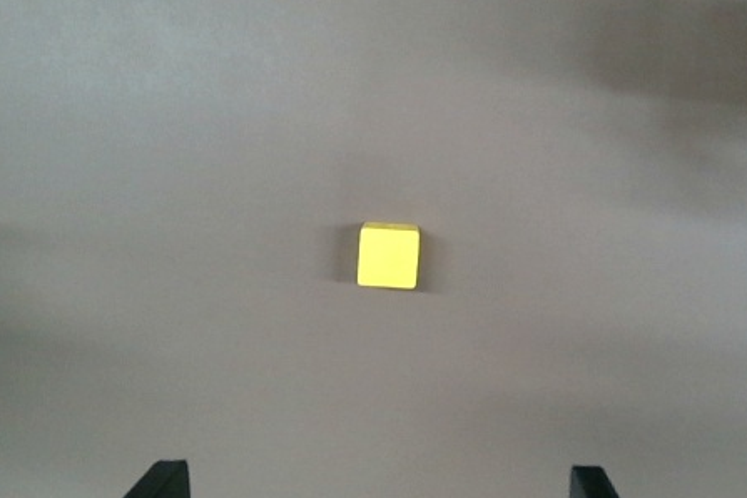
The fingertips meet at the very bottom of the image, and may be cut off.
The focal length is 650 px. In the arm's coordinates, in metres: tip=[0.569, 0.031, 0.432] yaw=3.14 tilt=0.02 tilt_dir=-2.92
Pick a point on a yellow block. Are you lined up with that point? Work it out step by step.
Yellow block: pixel (388, 253)
Spot straight below the gripper: (401, 266)
Gap right in the picture ~ -0.011 m
Gap up in the picture ~ 0.012 m
Picture right, in the arm's axes = (cos(yaw), sin(yaw)) = (cos(3.14), sin(3.14)) = (-1.000, 0.002)
Picture up, in the arm's axes = (-sin(yaw), cos(yaw)) = (-0.002, -1.000)
Move = gap right * picture right + gap up * picture up = -0.011 * (-1.000, 0.002) + 0.012 * (-0.002, -1.000) = (0.011, -0.012) m
Target = tip + move = (0.569, 0.031) + (0.011, -0.012) = (0.580, 0.019) m
Length of the move = sqrt(0.011**2 + (-0.012)**2) = 0.016 m
Lined up (within 0.02 m)? 0.016 < 0.02, so yes
